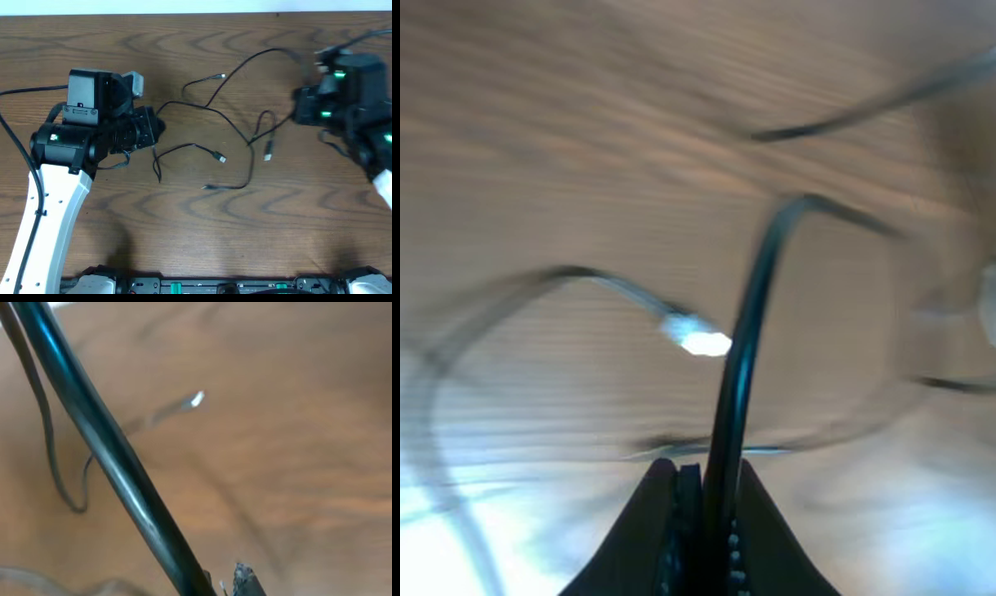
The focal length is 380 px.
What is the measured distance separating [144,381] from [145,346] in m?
0.050

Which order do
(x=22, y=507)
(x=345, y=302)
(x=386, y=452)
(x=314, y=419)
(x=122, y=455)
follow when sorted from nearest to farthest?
(x=122, y=455), (x=386, y=452), (x=314, y=419), (x=345, y=302), (x=22, y=507)

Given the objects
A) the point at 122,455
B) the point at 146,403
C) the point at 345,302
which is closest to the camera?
the point at 122,455

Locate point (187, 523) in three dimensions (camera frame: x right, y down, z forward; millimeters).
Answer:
(-8, 77, 390)

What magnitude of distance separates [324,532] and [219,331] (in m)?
0.256

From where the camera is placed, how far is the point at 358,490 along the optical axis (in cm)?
32.8

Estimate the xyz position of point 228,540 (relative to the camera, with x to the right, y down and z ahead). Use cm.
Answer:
(3.1, 8.9, 36.6)

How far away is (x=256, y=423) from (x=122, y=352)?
21.6 centimetres

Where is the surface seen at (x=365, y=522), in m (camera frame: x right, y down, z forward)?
(0.146, 0.063, 0.318)

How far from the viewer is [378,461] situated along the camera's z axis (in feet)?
1.078

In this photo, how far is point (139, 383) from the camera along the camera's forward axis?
478 mm

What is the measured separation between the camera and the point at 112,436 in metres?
0.066

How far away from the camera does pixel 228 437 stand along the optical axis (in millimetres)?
402

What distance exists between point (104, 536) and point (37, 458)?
160mm

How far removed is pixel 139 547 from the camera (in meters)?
0.406

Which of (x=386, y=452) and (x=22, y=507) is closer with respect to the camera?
(x=386, y=452)

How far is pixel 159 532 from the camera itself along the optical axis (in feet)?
0.227

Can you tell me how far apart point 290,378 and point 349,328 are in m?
0.075

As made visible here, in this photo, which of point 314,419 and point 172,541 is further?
point 314,419

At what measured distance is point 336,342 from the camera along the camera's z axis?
383 mm

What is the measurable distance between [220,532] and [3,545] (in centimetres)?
30.0

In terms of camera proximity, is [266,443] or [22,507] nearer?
[266,443]

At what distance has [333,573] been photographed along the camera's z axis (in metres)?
0.315
